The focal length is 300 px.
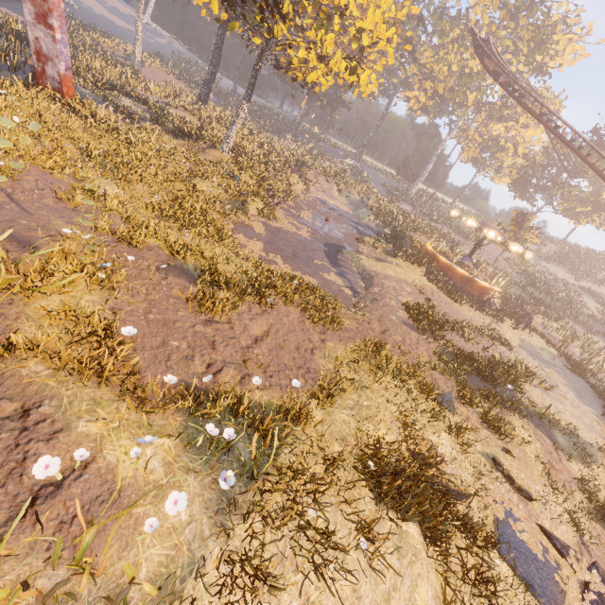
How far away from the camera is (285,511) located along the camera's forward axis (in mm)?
4219

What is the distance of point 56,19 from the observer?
43.7 feet

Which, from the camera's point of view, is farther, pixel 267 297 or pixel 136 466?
pixel 267 297

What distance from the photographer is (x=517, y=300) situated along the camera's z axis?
32.4 meters

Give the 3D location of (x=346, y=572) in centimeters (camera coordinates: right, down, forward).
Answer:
(63, 388, 434)

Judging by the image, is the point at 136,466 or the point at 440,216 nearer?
the point at 136,466

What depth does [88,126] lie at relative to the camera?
1477cm

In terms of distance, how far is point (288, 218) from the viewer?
20688mm

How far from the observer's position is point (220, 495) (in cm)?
426

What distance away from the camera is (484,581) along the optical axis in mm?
5484

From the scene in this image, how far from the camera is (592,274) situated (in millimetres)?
51750

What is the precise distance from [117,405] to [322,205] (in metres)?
28.8

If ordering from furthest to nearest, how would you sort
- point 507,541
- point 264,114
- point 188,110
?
point 264,114, point 188,110, point 507,541

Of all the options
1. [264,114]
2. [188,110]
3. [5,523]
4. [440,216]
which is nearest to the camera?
[5,523]

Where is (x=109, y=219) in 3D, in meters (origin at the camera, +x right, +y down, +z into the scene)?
(-6.13, -2.62, 9.59)

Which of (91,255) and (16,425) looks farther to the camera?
(91,255)

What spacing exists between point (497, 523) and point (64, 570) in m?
8.21

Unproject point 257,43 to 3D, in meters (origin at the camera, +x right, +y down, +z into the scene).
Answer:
(-2.49, -14.38, 16.77)

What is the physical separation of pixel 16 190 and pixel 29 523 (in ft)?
29.4

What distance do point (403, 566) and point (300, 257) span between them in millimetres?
12749

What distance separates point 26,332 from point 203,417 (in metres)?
3.32

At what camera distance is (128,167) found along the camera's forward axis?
13.8m

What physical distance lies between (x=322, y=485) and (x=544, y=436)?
10.4 metres
